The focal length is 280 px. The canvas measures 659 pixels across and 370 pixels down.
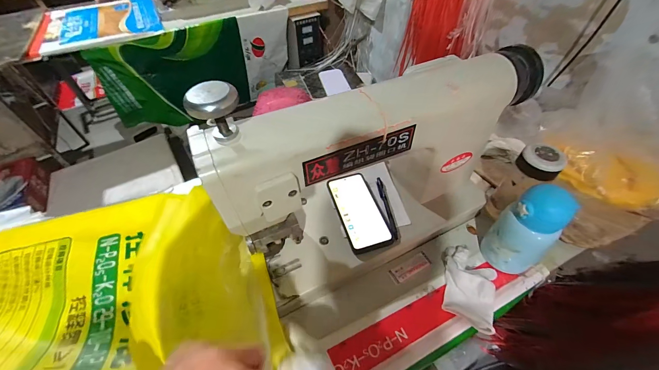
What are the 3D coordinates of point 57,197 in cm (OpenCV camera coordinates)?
(-146.0, 6.9, 148.8)

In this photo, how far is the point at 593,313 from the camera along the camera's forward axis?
844 mm

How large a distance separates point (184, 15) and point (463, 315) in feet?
5.55

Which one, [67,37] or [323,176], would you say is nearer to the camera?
[323,176]

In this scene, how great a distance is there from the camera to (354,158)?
36.8cm

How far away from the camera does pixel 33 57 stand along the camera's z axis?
1132 mm

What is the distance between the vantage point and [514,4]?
31.01 inches

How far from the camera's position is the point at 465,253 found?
20.36 inches

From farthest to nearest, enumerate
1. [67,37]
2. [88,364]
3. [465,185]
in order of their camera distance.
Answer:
[67,37], [465,185], [88,364]

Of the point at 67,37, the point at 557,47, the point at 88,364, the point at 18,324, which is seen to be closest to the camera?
the point at 88,364

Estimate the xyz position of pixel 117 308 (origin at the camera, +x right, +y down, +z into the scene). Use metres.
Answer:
(-0.300, 0.175, 0.392)

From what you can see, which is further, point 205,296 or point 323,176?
point 205,296

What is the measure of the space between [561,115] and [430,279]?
46.0 centimetres

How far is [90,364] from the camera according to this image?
34.8 centimetres

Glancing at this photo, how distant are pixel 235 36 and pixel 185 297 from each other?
4.706 ft

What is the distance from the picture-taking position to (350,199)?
540 millimetres

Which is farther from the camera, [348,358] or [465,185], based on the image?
[465,185]

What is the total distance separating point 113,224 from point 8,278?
0.541 feet

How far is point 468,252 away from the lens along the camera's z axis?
0.52m

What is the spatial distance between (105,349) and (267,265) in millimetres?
231

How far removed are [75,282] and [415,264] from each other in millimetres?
545

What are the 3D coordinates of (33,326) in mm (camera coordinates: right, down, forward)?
(-406, 194, 381)

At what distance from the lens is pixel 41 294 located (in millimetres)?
405
